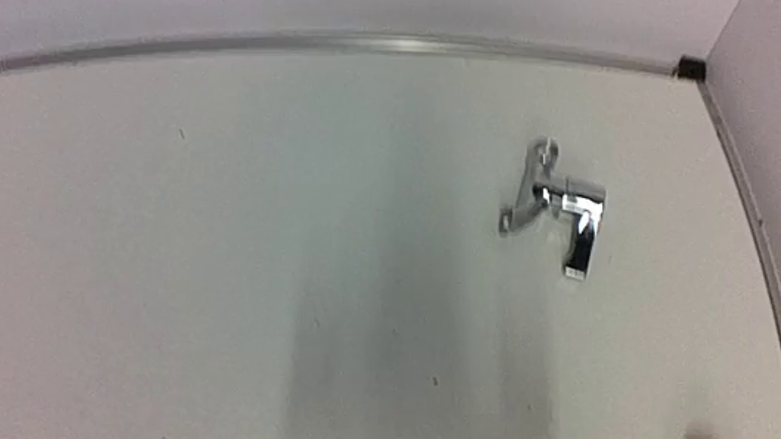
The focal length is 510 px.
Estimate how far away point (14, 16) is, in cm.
41.0
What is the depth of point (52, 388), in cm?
26.8
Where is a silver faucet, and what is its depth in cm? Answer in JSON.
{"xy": [569, 198], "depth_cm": 34.0}
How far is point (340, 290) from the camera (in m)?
0.317
